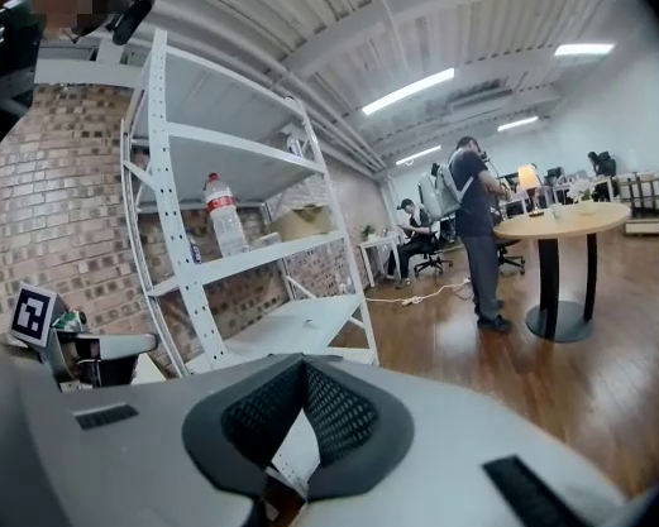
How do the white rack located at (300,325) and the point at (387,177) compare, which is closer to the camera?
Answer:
the white rack located at (300,325)
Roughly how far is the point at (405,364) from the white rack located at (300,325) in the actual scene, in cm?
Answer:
roughly 86.2 cm
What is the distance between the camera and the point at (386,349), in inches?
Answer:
59.7 in or so.
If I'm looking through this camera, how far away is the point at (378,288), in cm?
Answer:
Somewhere near 304.2 cm.
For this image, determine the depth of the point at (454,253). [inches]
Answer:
Looks like 138.7 in.
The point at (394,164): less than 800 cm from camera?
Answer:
yes
